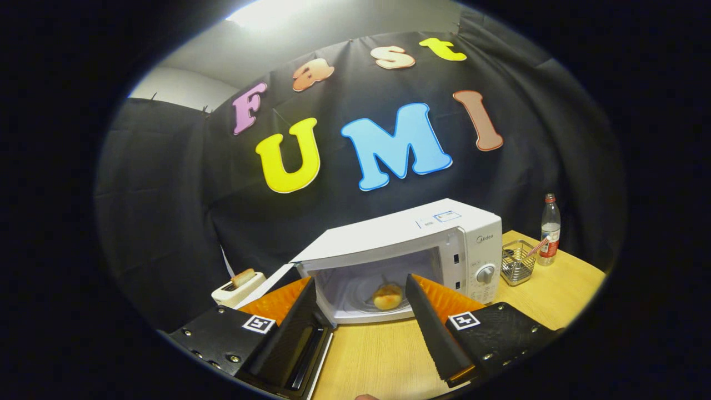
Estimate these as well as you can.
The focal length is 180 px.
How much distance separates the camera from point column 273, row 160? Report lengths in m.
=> It's 0.690 m away.
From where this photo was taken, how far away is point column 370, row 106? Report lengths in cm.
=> Looks like 59.2 cm.
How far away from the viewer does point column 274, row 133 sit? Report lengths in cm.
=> It's roughly 68.2 cm from the lens.
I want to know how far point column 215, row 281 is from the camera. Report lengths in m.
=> The camera is 0.653 m from point column 215, row 281.
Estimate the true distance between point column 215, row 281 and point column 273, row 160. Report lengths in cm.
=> Around 78.7 cm.
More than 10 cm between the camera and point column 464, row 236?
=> yes
